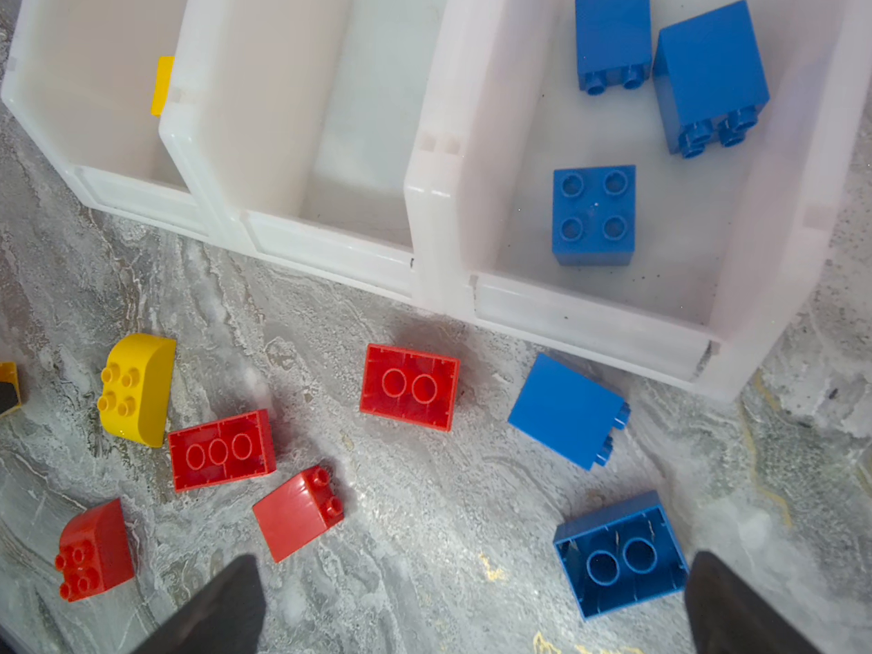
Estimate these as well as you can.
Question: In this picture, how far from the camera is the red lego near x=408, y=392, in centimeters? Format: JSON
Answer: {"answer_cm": 22.7}

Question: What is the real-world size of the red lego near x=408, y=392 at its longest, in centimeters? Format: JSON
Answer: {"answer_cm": 4.7}

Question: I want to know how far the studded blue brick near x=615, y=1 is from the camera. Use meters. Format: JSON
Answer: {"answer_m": 0.204}

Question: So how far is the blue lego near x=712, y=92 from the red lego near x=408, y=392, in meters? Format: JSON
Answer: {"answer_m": 0.175}

